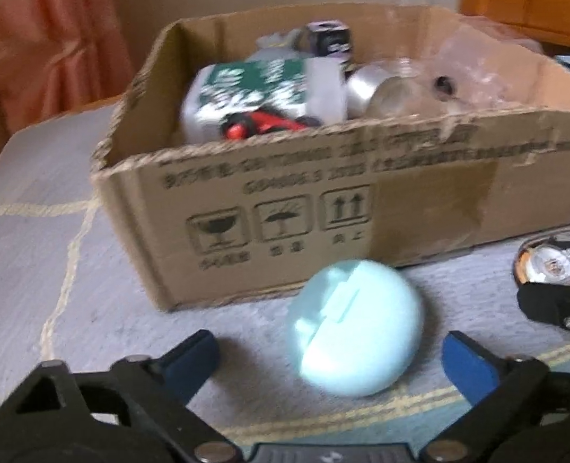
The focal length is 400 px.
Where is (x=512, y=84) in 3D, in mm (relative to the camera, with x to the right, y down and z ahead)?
(139, -94, 204)

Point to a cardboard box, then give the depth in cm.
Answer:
(441, 183), 14.6 cm

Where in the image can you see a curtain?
(38,8)

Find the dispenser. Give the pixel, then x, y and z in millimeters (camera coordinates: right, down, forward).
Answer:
(563, 260), at (137, 14, 160)

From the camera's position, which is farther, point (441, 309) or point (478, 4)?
point (478, 4)

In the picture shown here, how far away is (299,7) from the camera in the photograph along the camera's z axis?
0.309 meters

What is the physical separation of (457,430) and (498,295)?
12.5 cm

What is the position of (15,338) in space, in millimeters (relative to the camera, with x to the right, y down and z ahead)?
(-140, 52, 162)

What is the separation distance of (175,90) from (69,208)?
11.2 cm

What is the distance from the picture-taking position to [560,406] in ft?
0.223

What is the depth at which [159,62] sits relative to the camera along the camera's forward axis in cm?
22.9

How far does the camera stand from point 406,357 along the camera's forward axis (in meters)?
0.133

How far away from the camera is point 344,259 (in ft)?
0.545

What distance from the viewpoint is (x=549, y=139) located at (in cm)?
13.9

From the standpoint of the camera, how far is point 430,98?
0.196m

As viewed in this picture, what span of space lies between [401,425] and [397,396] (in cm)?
1.2

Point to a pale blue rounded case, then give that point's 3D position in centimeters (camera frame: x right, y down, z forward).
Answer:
(356, 327), at (2.5, 3.4, 13.7)

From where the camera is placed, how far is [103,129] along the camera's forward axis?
12.00 inches

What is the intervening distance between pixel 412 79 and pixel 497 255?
110 millimetres

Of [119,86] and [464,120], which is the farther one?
[119,86]

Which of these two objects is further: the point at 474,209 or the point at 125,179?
the point at 474,209
